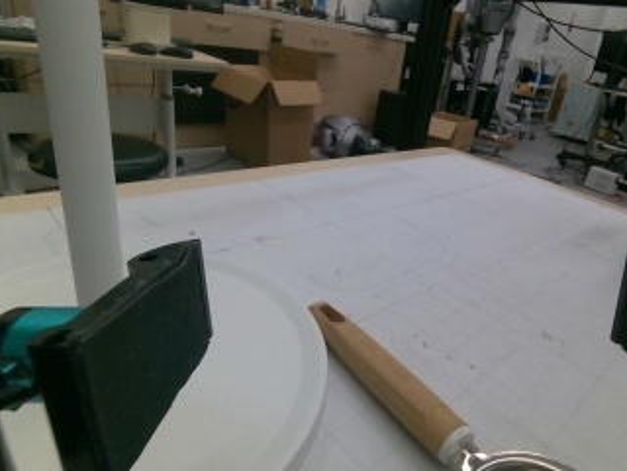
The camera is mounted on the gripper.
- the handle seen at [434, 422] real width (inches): 0.8
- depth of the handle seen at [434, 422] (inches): 7.5
